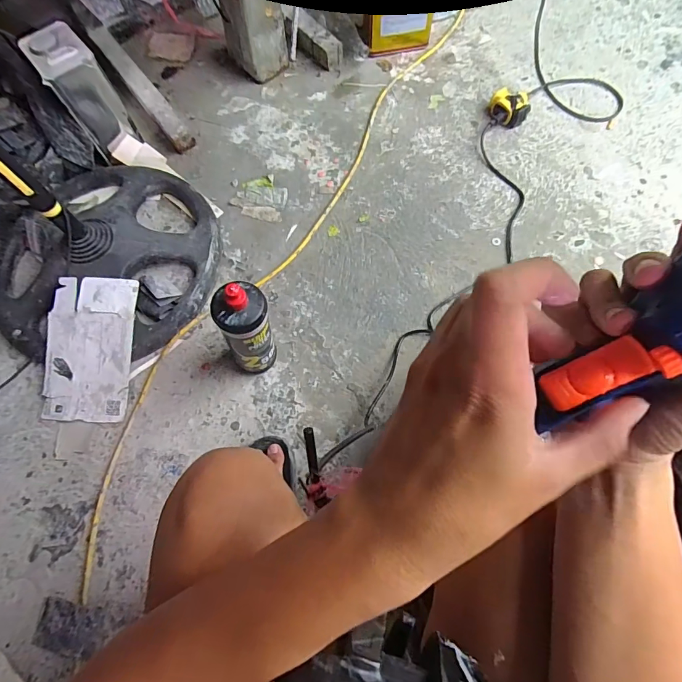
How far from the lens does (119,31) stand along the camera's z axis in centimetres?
114.5

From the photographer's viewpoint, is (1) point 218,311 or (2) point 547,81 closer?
(1) point 218,311

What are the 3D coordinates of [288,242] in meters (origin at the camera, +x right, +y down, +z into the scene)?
(-0.118, -0.222, 0.920)

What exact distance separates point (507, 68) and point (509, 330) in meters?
1.220

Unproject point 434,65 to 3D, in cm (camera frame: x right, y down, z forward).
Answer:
(24.7, -73.0, 108.5)

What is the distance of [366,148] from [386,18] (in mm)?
347

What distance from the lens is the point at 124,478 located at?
752 mm

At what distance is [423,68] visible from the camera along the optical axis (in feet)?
3.554

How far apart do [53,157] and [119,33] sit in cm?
50.8

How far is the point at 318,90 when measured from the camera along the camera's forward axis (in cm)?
108.0

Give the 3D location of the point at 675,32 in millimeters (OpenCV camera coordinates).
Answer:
(881, -813, 1081)

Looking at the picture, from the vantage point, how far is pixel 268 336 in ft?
2.240

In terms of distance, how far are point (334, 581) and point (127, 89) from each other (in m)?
1.294

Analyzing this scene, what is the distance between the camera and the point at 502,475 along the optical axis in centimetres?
15.4

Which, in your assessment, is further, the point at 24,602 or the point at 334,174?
the point at 334,174

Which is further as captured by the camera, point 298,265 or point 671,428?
point 298,265

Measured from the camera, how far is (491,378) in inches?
5.80

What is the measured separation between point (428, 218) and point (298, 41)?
0.637 m

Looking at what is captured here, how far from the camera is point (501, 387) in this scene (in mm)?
147

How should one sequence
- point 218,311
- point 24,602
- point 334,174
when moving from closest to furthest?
point 218,311 → point 24,602 → point 334,174

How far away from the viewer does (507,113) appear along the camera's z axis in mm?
984

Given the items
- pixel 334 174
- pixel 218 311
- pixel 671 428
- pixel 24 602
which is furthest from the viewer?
pixel 334 174

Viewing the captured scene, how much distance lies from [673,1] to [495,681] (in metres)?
1.644
